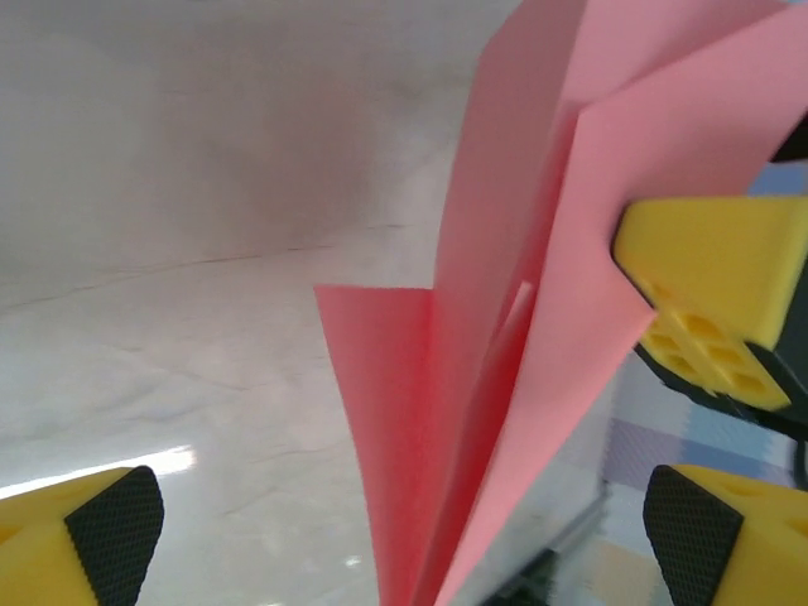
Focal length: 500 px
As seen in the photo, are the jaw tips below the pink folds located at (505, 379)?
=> Yes.
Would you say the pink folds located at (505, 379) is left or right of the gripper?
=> Right.
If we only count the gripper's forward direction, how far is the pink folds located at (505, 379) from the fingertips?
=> 25 mm.
